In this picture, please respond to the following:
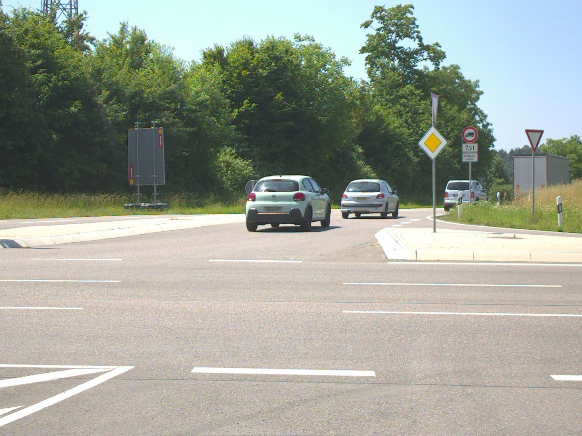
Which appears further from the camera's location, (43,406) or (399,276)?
(399,276)

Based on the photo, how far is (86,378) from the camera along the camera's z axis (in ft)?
32.3

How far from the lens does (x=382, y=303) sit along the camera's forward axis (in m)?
15.5

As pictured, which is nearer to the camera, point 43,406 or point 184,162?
point 43,406

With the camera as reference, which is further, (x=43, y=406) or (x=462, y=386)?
(x=462, y=386)

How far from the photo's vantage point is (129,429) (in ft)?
25.8

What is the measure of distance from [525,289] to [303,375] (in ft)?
25.7

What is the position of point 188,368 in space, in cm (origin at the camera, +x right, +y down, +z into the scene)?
(-86, 126, 1045)

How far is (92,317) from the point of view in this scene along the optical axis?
13.9 metres

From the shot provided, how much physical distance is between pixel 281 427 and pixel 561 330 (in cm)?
596

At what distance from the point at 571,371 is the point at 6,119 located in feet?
173

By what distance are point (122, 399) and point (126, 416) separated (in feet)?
2.14

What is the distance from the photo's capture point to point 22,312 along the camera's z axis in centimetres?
1416

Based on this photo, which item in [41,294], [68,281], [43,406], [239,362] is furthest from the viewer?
[68,281]

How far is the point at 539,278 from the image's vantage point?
1903 cm

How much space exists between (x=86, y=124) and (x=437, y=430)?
59022 millimetres

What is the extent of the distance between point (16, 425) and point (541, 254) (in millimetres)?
15426

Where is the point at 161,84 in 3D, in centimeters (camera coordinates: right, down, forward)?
(-729, -749, 7000)

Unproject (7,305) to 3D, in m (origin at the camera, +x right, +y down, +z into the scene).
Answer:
(-3.41, 1.04, 14.97)

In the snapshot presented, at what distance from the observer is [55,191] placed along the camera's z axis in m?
56.9

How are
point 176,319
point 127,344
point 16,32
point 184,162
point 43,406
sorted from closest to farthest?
point 43,406
point 127,344
point 176,319
point 16,32
point 184,162

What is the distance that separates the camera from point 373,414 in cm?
850

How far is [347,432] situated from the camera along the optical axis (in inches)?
310
